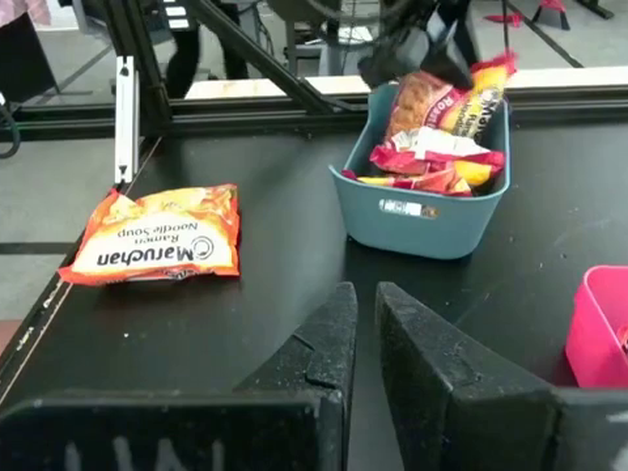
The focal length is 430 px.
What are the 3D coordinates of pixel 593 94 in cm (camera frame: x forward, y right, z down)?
(57.7, 39.5, -19.8)

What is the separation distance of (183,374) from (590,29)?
14.035 ft

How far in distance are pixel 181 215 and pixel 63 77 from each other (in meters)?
3.090

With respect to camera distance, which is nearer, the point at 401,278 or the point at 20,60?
the point at 401,278

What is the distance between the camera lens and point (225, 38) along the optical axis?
489 mm

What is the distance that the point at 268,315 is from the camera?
338 mm

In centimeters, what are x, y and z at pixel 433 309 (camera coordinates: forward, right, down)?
(33.3, 9.5, 5.8)

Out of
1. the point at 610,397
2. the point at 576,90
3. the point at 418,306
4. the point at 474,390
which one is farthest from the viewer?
the point at 576,90

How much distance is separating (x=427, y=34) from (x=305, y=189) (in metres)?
0.201

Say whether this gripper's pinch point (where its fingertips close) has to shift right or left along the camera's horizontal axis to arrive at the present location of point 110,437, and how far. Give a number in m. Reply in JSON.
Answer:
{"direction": "left", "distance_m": 0.032}

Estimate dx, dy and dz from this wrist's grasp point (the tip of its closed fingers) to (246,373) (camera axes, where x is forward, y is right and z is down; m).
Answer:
(0.192, -0.062, 0.079)

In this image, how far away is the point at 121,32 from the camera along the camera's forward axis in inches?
19.41

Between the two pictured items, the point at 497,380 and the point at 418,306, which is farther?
the point at 418,306

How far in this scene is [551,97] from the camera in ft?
1.905

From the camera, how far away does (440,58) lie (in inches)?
14.53

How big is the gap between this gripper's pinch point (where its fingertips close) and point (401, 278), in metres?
0.258

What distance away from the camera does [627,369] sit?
0.215m

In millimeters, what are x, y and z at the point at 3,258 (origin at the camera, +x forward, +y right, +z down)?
(1623, -1152, 85)

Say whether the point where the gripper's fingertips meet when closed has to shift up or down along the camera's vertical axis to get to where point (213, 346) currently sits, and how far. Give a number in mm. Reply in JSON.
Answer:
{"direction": "down", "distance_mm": 64}

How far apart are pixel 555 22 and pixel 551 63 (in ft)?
3.144

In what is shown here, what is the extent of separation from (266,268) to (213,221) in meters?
0.062

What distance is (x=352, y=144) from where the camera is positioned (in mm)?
533

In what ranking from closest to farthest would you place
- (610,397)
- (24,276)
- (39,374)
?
1. (610,397)
2. (39,374)
3. (24,276)

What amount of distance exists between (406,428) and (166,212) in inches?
13.53

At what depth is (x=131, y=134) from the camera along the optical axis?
1.655 ft

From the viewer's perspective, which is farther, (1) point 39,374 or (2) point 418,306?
(1) point 39,374

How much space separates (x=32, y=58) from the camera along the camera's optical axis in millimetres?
2627
